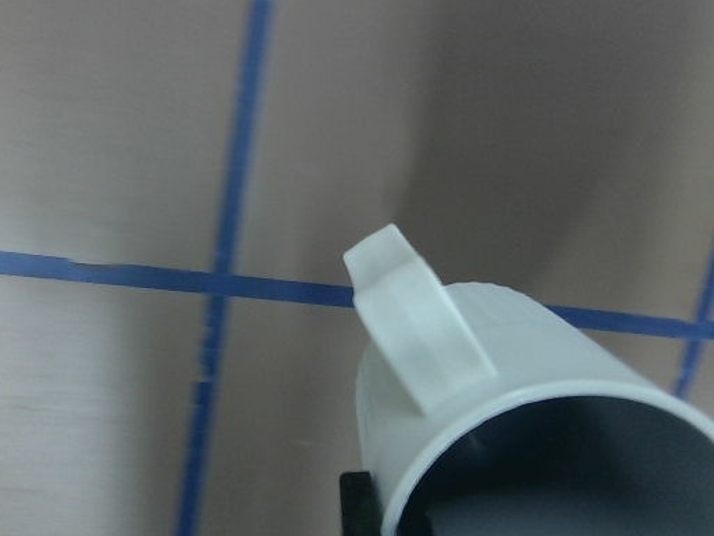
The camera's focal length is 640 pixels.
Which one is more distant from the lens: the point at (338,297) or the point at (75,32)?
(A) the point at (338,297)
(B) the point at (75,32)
A
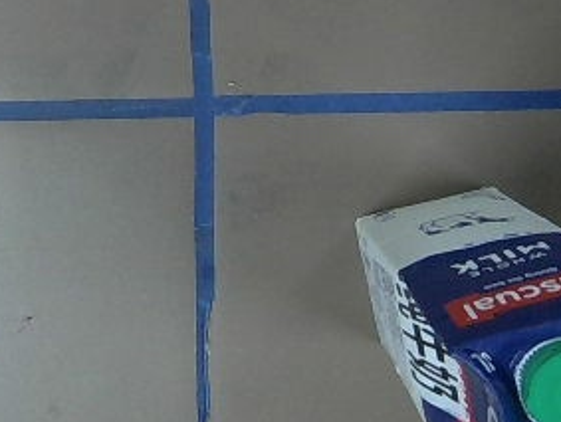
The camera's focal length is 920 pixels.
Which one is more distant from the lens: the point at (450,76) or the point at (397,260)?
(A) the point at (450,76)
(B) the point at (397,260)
A
